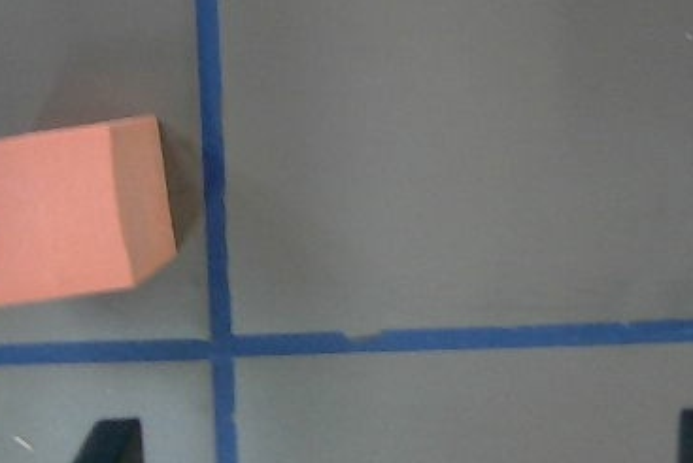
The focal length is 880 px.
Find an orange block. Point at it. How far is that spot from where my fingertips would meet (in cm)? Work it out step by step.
Where the fingertips would meet: pixel (405, 436), depth ≈ 16.0 cm
Orange block: pixel (68, 203), depth ≈ 32.3 cm
Ahead = object depth − fingertip depth = 32.3 − 16.0 = 16.3 cm
Right of the fingertips ≈ -11.2 cm
Down from the fingertips ≈ -2.7 cm
Straight-line distance = √(ahead² + right² + down²) = √(16.3² + (-11.2)² + (-2.7)²) = 20.0 cm
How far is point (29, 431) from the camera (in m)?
0.393
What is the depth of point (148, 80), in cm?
38.0
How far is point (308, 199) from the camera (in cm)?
37.8
